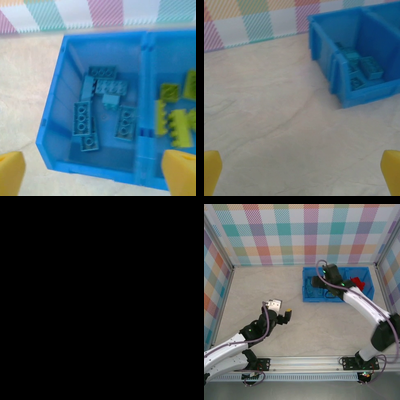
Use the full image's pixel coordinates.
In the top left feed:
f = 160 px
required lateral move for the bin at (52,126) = left
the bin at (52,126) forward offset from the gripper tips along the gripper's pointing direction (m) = 0.142
